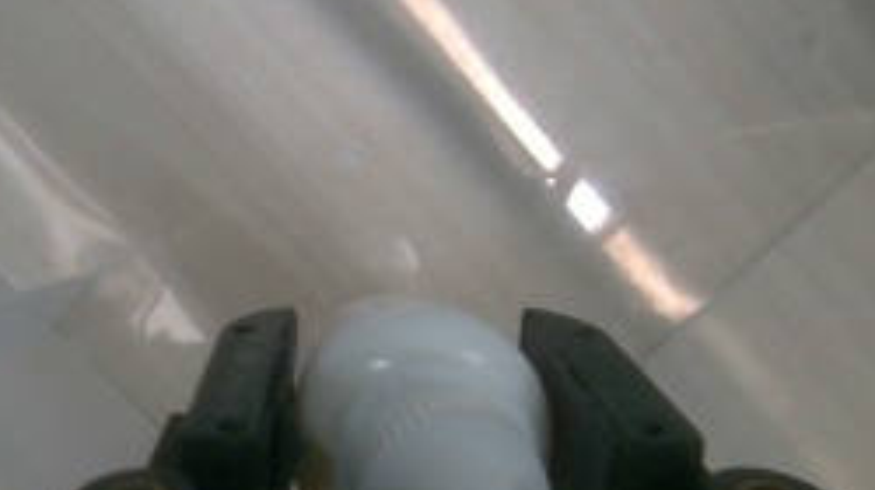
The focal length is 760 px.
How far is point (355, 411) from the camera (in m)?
0.08
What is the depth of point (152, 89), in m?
0.15
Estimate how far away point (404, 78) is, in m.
0.15
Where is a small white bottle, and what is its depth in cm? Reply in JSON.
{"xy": [421, 390], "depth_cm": 7.9}
